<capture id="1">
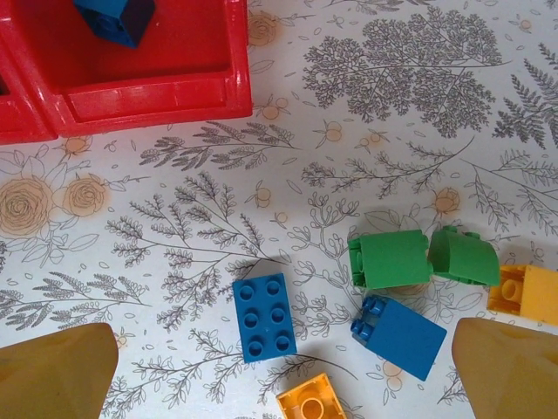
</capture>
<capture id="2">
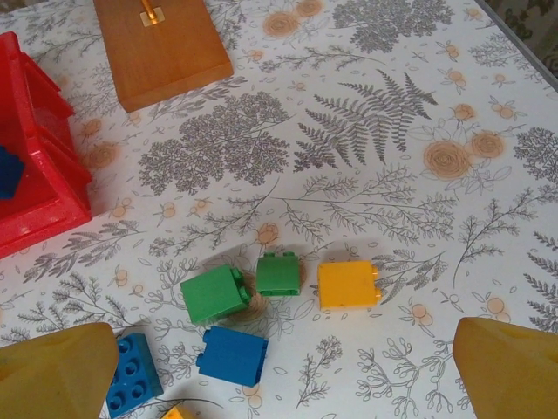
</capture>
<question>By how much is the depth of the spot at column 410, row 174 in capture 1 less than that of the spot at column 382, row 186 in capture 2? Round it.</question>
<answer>0.06 m</answer>
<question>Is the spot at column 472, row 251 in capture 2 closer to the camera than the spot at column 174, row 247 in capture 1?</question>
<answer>no</answer>
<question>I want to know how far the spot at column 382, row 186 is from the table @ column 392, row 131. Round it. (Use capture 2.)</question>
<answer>about 0.06 m</answer>
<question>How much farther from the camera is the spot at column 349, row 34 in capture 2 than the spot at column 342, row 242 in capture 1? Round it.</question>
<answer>0.14 m</answer>
